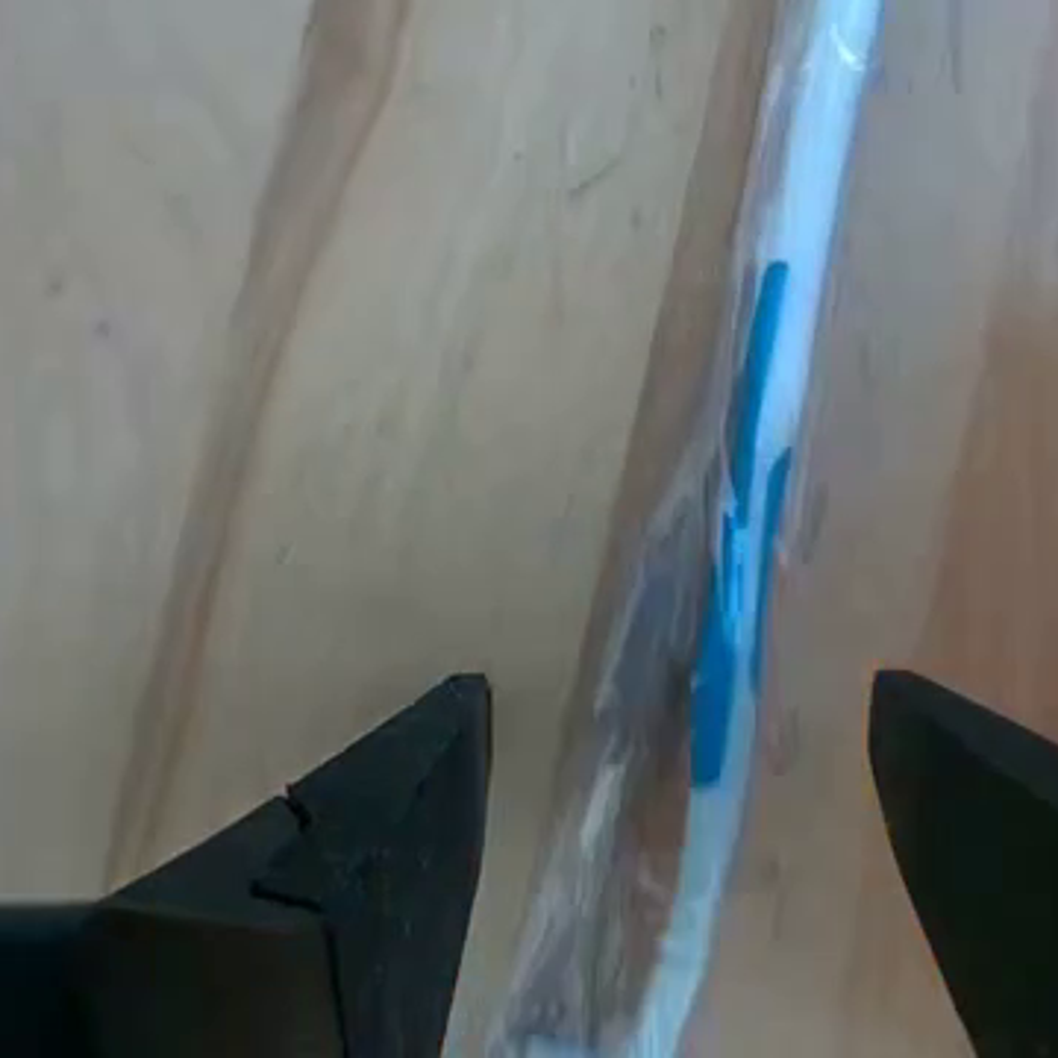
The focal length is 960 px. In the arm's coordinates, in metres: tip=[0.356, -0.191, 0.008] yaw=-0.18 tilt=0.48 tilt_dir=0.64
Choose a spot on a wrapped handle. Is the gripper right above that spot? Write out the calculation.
Wrapped handle: pixel (668, 883)
Going straight down, the gripper lands at: (645, 693)
Error right in the image ≈ 0.003 m
Error up in the image ≈ -0.024 m
Image right, in the arm's axes = (cos(yaw), sin(yaw)) = (cos(-0.18), sin(-0.18)) = (0.984, -0.179)
Image up, in the arm's axes = (-sin(yaw), cos(yaw)) = (0.179, 0.984)
Move = error right × image right + error up × image up = 0.003 × (0.984, -0.179) + (-0.024) × (0.179, 0.984) = (-0.001, -0.024) m
Target = tip + move = (0.356, -0.191) + (-0.001, -0.024) = (0.355, -0.215) m
Distance to move = √((-0.001)² + (-0.024)²) = 0.024 m
Lined up (within 0.02 m)? 0.024 ≥ 0.02, so no
